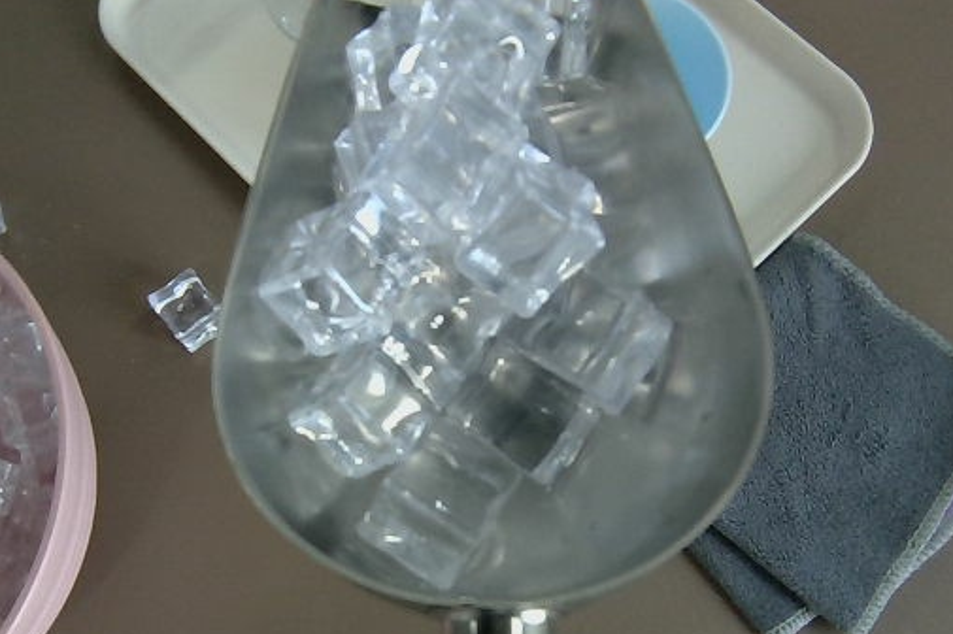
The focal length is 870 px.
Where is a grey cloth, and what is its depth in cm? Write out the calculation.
Location: (876, 451)
Edge pixels: (737, 611), (919, 321)
Apparent size = √((919 - 737)² + (611 - 321)²) = 342 px
True size ≈ 14.5 cm
Depth = focal length × true size / apparent size = 870 × 14.5 / 342 = 36.9 cm
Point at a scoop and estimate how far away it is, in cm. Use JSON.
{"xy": [497, 372], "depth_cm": 17.1}
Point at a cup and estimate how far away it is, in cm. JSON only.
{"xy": [687, 53], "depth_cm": 35.8}
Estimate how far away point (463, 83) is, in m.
0.184
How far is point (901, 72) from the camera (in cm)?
39.2
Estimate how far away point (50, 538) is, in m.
0.260
